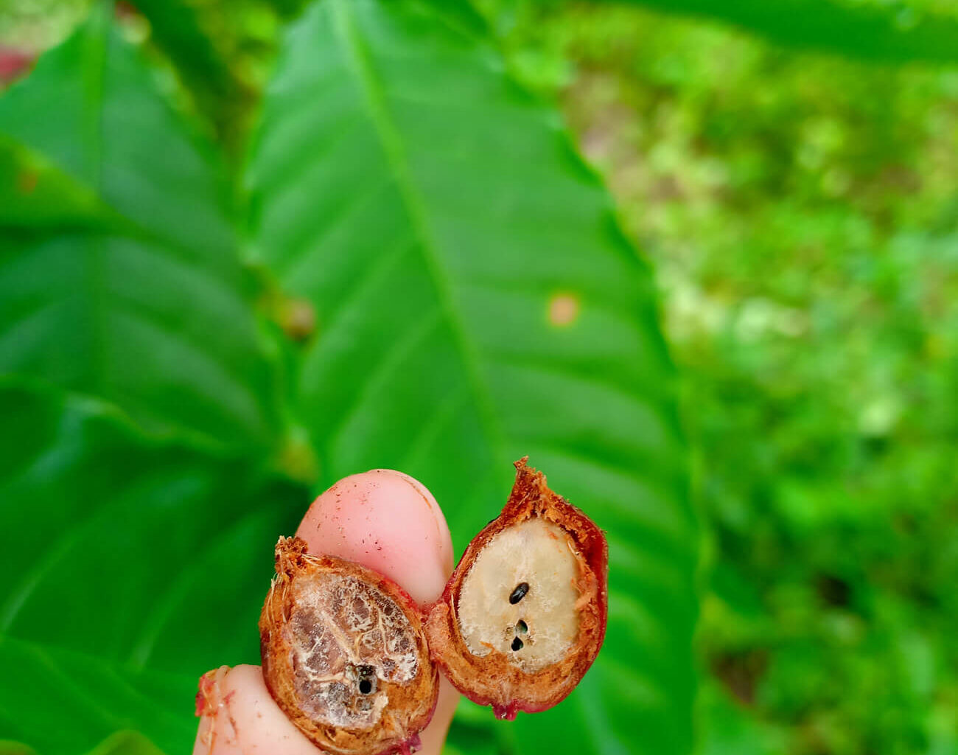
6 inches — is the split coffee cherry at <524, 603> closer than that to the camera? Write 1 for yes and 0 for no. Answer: 1
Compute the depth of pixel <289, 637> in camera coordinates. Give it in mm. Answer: Maybe 80 millimeters.
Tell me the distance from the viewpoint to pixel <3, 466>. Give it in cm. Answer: Approximately 10.5 centimeters.
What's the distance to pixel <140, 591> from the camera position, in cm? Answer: About 10.5 centimeters from the camera.
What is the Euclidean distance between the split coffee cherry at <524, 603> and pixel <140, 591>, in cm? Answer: About 4.6 centimeters apart.
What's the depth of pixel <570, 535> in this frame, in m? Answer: Depth: 0.082 meters.
